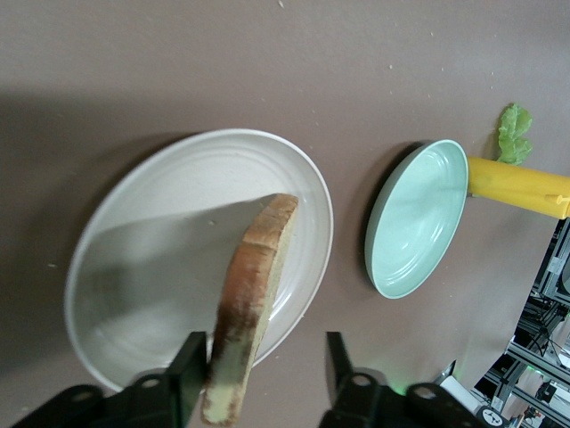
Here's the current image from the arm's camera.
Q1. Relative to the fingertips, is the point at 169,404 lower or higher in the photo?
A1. Lower

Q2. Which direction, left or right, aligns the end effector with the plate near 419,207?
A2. Right

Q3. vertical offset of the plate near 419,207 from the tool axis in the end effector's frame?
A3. 5cm up

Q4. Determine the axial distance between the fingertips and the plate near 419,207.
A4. Roughly 29cm

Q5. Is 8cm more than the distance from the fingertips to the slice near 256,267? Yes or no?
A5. Yes

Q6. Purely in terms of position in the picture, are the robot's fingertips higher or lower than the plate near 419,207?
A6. Lower

